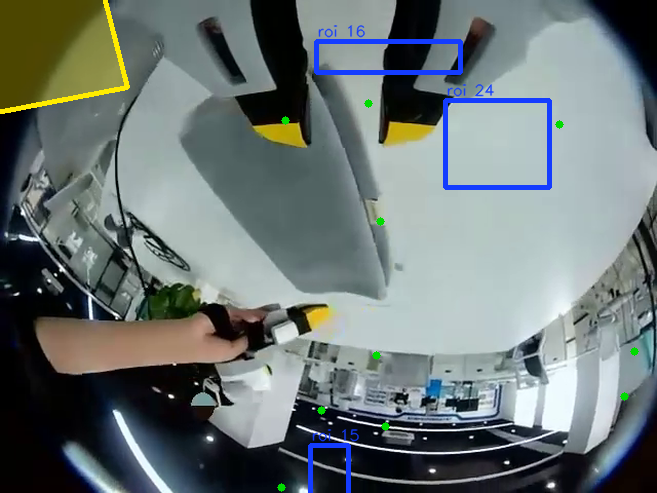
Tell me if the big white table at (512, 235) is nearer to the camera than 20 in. Yes.
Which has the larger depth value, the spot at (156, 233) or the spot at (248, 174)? That would be the spot at (156, 233).
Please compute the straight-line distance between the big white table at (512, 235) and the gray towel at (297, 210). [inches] Best guess: 10.9 in.
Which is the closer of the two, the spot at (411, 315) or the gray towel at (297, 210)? The gray towel at (297, 210) sits closer.
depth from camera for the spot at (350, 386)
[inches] Its depth is about 115.4 in.
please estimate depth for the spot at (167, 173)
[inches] I'd estimate 10.7 in.
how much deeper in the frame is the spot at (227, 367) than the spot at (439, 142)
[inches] Looks like 2.3 in.
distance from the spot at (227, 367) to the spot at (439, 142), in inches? approx 13.2 in
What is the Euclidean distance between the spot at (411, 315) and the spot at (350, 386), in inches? I get 127.9 in.
